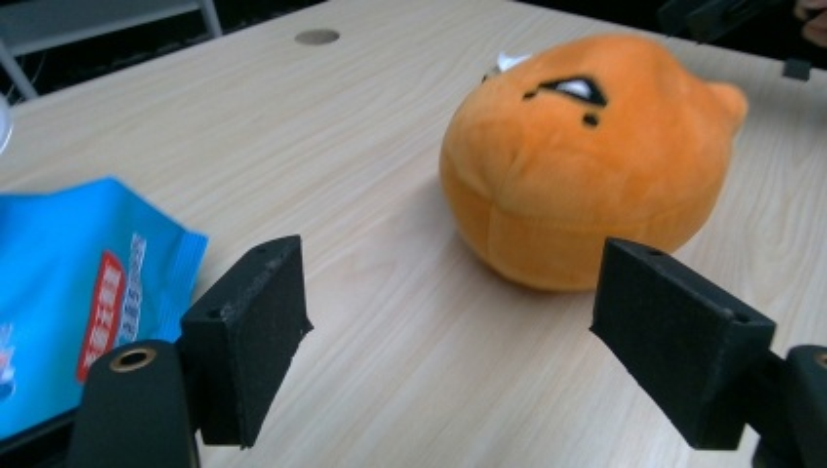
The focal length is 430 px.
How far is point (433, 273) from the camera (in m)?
0.228
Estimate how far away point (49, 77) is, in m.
1.621
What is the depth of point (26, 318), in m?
0.131
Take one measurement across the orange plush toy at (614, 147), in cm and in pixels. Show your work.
True span ≈ 15.0 cm
Edge pixels: (457, 222), (735, 90)
Apparent span = √((735 - 457)² + (222 - 90)²) = 308 px
